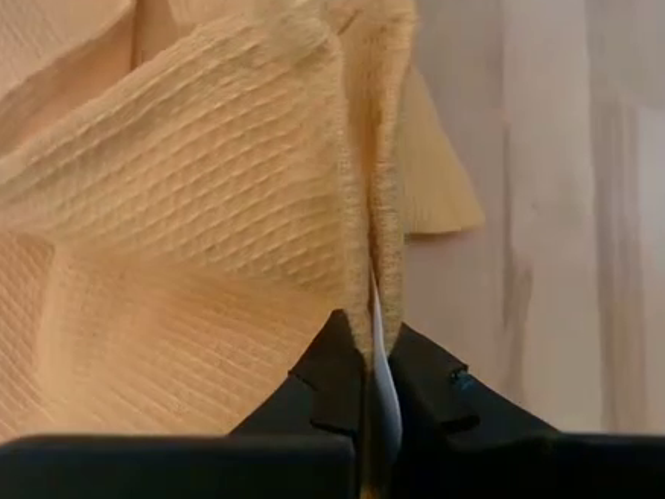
From where this photo was taken, how far away is the surface at (x=14, y=44)?
19.8 cm
How far is the surface at (x=14, y=44) to the surface at (x=40, y=361)?
12.9 cm
camera to the surface at (x=439, y=204) distance pls
22.6 cm
